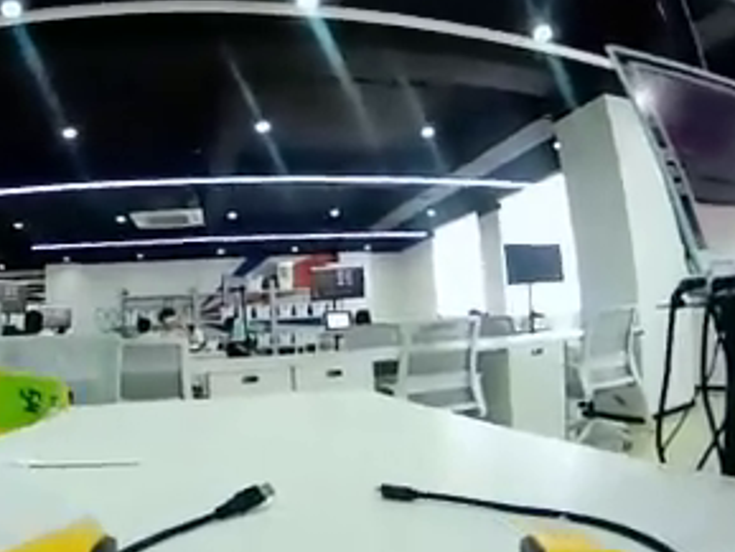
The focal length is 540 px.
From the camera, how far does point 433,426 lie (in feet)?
2.235

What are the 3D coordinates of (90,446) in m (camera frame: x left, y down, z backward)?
(0.358, 0.225, -0.607)

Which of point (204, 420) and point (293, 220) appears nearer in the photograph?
point (204, 420)

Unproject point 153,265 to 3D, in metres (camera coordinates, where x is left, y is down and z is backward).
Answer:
(2.195, -0.108, -5.214)

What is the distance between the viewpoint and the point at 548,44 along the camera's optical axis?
10.374 feet

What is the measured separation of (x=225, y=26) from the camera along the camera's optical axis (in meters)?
3.155

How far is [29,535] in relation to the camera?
0.932 ft

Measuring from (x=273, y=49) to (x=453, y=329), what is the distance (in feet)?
7.519

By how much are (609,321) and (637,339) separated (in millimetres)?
672

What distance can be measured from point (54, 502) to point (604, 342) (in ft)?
10.452

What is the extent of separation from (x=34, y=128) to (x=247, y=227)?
2.407 meters

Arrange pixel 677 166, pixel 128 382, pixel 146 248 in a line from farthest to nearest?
pixel 146 248 > pixel 128 382 > pixel 677 166

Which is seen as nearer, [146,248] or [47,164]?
[47,164]

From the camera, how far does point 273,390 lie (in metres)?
2.415

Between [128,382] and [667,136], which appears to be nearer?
[667,136]

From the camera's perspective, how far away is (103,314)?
4994 mm

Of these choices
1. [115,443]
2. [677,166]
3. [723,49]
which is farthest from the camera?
[723,49]

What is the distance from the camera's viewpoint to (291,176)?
17.088 feet

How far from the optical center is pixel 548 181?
5.936 meters

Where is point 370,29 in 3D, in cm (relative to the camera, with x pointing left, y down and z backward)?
(-4.7, -168.0, -338.0)

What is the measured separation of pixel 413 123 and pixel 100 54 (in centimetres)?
286.2

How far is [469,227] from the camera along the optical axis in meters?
6.118

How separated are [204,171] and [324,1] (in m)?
2.618
